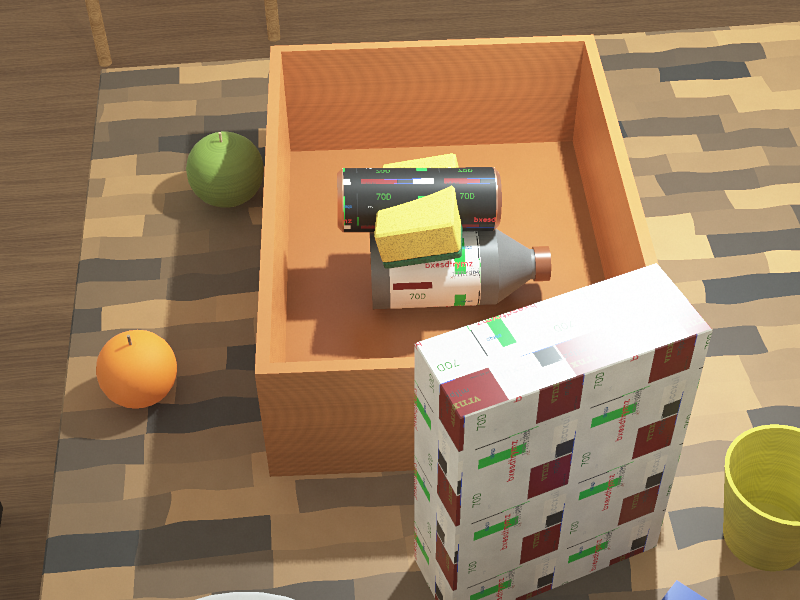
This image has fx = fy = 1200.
Input: I want to know how far the bottle at (461,277) is from the spot at (564,261).
Output: Around 12.8 cm, point to point.
Input: In this picture, how far from the camera is the box at (552,436)?
Output: 71.4 cm or so.
Input: Which object, the bottle at (461,277) or the spot at (518,108), has more distance to the camera?
Output: the spot at (518,108)
Input: Let me know the depth of the can at (414,185).
Output: Its depth is about 97.7 cm.
Input: what depth is the sponge at (421,223) at
Output: Its depth is about 95.0 cm.
Input: Which of these is closer to the viewer: the spot at (412,432) or the spot at (514,97)?
Output: The spot at (412,432), I think.
Input: Please give distance of the sponge at (421,223) from the can at (414,185).
Output: 4.3 cm
